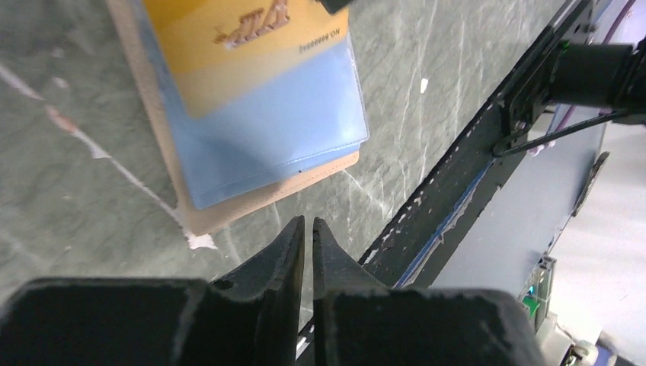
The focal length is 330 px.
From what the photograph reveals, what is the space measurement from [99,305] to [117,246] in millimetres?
117

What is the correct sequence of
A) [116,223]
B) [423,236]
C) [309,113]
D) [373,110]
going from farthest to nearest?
[423,236] > [373,110] > [309,113] > [116,223]

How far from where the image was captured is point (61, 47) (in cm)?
10.2

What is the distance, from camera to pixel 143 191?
0.432 feet

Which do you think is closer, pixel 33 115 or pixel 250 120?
pixel 33 115

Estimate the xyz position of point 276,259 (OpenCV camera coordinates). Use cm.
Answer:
(-1.3, 2.1, 9.4)

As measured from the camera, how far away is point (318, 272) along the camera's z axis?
8.5cm

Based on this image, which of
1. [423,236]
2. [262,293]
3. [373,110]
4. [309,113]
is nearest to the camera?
[262,293]

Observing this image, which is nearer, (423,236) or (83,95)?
(83,95)

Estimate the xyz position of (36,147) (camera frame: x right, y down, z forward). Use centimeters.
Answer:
(-9.3, -1.2, 10.6)

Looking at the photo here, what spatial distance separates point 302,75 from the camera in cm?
15.1

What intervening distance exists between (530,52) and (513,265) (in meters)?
0.357

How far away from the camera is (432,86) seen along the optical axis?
0.237m

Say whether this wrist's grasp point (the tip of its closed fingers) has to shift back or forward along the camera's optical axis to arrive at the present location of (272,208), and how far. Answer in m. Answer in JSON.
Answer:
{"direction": "forward", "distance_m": 0.028}

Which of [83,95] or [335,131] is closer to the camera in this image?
[83,95]

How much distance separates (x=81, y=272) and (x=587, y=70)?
430 mm

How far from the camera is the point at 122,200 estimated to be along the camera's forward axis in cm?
12.7

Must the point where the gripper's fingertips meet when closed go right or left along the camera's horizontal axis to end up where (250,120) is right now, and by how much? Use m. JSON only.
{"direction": "left", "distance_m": 0.025}

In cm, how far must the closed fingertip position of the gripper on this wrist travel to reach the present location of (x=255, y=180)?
3.3

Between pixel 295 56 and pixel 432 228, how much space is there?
22.0 cm

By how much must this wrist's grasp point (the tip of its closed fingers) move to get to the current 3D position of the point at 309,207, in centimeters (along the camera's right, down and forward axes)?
(-0.1, -0.4, 4.6)

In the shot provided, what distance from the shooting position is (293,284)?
0.097m

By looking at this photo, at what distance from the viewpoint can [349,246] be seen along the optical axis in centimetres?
23.3

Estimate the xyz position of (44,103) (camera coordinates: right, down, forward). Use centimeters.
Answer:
(-8.9, -2.6, 10.4)

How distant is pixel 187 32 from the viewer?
113 mm

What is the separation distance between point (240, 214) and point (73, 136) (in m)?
0.076

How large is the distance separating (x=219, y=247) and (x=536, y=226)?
58.9 cm
